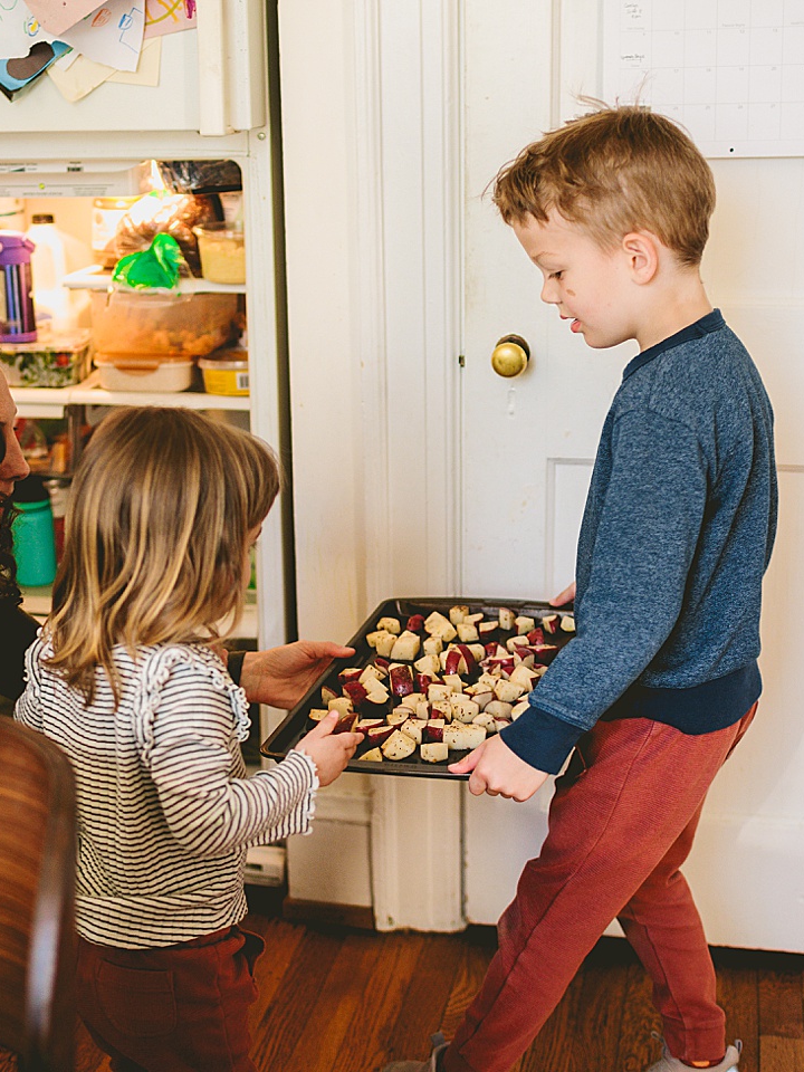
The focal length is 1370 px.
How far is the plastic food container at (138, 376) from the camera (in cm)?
235.7
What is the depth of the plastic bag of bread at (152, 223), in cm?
230.9
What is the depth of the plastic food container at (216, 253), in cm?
220.7
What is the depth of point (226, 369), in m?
2.316
